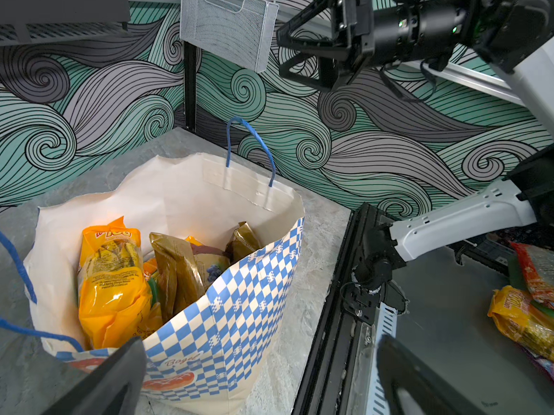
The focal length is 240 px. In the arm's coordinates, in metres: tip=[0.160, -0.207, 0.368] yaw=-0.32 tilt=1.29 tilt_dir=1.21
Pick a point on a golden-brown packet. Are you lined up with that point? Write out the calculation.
Golden-brown packet: at (243, 244)
Spot straight below the gripper: below the image
Error right in the image ~ 0.011 m
Error up in the image ~ 0.231 m
Image right, in the arm's axes = (cos(yaw), sin(yaw)) = (cos(-0.32), sin(-0.32)) = (0.949, -0.315)
Image up, in the arm's axes = (-sin(yaw), cos(yaw)) = (0.315, 0.949)
Move = error right * image right + error up * image up = 0.011 * (0.949, -0.315) + 0.231 * (0.315, 0.949) = (0.083, 0.216) m
New position = tip + move = (0.160, -0.207) + (0.083, 0.216) = (0.243, 0.009) m
Distance to move = sqrt(0.083**2 + 0.216**2) = 0.231 m
Lined up (within 0.02 m)? 0.231 >= 0.02, so no
